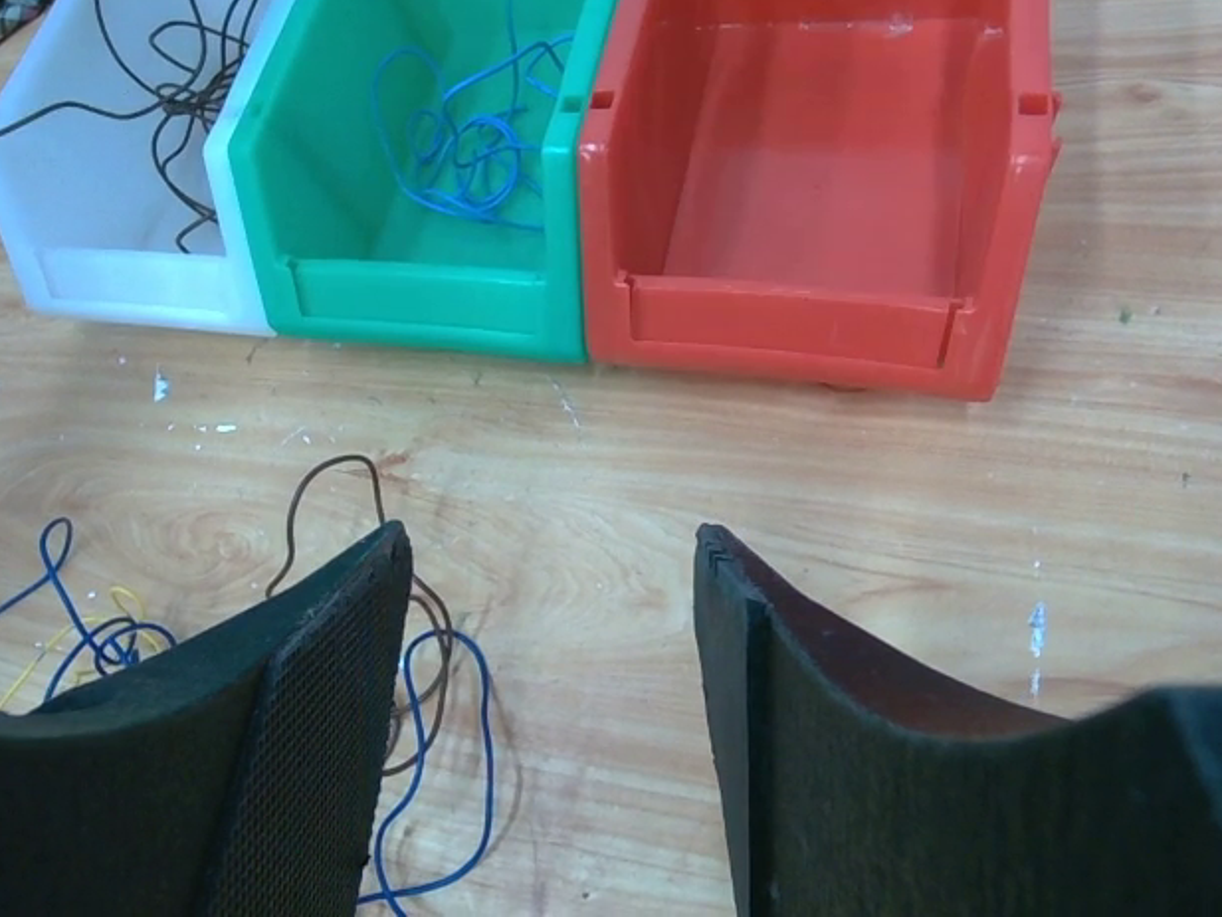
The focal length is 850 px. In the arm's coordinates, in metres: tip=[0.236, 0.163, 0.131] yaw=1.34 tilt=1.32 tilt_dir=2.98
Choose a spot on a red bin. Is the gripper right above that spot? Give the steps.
Red bin: pixel (820, 143)
Spot straight below the gripper: (672, 672)
Offset right in the picture ≈ 0.063 m
Offset up in the picture ≈ 0.185 m
Picture right, in the arm's axes = (cos(yaw), sin(yaw)) = (cos(1.34), sin(1.34)) = (0.229, 0.973)
Picture up, in the arm's axes = (-sin(yaw), cos(yaw)) = (-0.973, 0.229)
Move = offset right × picture right + offset up × picture up = 0.063 × (0.229, 0.973) + 0.185 × (-0.973, 0.229) = (-0.166, 0.104) m
Target = tip + move = (0.236, 0.163) + (-0.166, 0.104) = (0.070, 0.267) m
Distance to move = √((-0.166)² + 0.104²) = 0.196 m
Lined up (within 0.02 m)? 0.196 ≥ 0.02, so no
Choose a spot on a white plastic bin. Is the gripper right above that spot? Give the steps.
White plastic bin: pixel (86, 212)
Spot straight below the gripper: (672, 672)
Offset right in the picture ≈ -0.231 m
Offset up in the picture ≈ 0.187 m
Picture right, in the arm's axes = (cos(yaw), sin(yaw)) = (cos(1.34), sin(1.34)) = (0.229, 0.973)
Picture up, in the arm's axes = (-sin(yaw), cos(yaw)) = (-0.973, 0.229)
Move = offset right × picture right + offset up × picture up = -0.231 × (0.229, 0.973) + 0.187 × (-0.973, 0.229) = (-0.235, -0.182) m
Target = tip + move = (0.236, 0.163) + (-0.235, -0.182) = (0.001, -0.019) m
Distance to move = √((-0.235)² + (-0.182)²) = 0.297 m
Lined up (within 0.02 m)? 0.297 ≥ 0.02, so no
